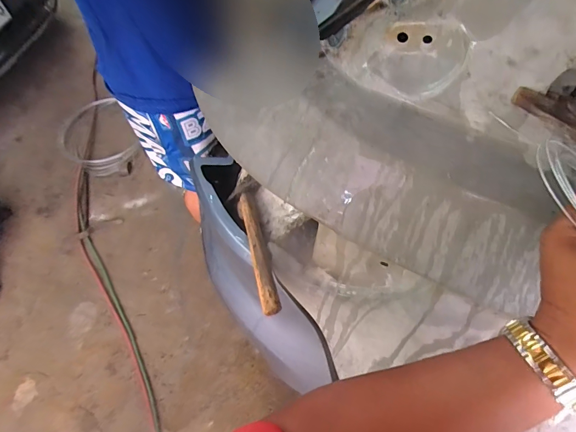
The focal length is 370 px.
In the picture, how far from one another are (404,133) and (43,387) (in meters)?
1.559

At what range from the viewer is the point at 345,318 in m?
0.530

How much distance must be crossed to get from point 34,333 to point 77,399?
294mm

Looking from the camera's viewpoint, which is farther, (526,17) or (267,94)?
(267,94)

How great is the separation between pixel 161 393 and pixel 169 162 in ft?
2.747

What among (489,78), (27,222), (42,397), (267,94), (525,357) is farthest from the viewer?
(27,222)

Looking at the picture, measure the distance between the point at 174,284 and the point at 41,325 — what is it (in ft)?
1.634

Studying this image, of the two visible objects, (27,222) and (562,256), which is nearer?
(562,256)

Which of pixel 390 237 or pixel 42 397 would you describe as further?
pixel 42 397

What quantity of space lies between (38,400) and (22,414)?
0.201 ft

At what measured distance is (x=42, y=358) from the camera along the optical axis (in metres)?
1.348

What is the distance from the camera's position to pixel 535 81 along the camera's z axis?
29.9 cm

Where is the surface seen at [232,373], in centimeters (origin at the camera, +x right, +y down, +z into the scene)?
(-20.4, 57.9, 135.4)

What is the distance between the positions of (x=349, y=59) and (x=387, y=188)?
0.136 m

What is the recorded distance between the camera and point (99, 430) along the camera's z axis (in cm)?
129.0

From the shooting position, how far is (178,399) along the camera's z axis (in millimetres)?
1308

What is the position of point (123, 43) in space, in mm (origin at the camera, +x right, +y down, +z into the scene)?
(-337, -354, 755)

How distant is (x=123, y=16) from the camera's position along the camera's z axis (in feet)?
2.384

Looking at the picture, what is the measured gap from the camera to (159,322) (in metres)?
1.458

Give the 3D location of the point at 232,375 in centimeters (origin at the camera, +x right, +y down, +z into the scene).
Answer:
(-20.2, 58.3, 135.0)

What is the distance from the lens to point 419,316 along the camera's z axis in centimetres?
43.7

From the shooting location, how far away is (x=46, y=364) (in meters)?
1.335

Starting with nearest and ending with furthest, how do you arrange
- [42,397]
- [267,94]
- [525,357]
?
[525,357] < [267,94] < [42,397]
